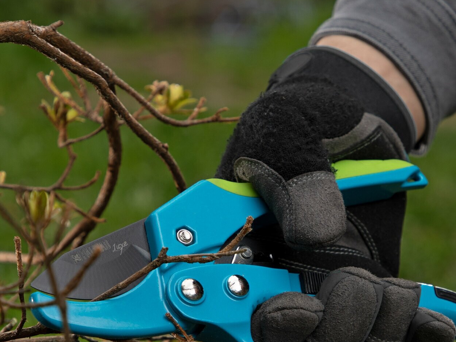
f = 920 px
Input: Before I do anything, I need to know how wide the curved black blade is. In cm, please.
Output: 2.6 cm.
Input: Please check if the glove thumb's width goes beyond 2.1 cm. Reply YES or NO.
Output: YES.
Input: How long is the curved black blade? In cm, please.
Output: 5.2 cm.
Input: Of the curved black blade and the glove cuff, which is a longer way from the camera?
Output: The glove cuff.
